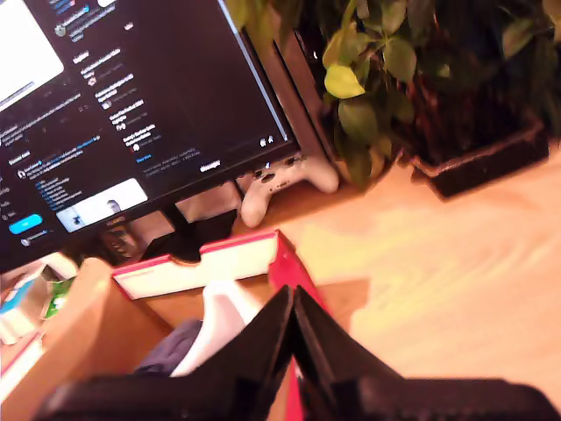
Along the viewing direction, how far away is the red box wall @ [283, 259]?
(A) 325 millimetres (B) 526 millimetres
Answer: A
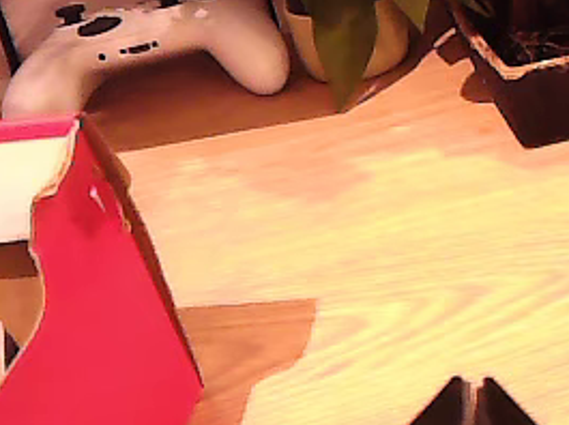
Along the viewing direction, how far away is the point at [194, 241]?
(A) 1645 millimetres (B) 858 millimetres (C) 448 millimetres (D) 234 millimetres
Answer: C
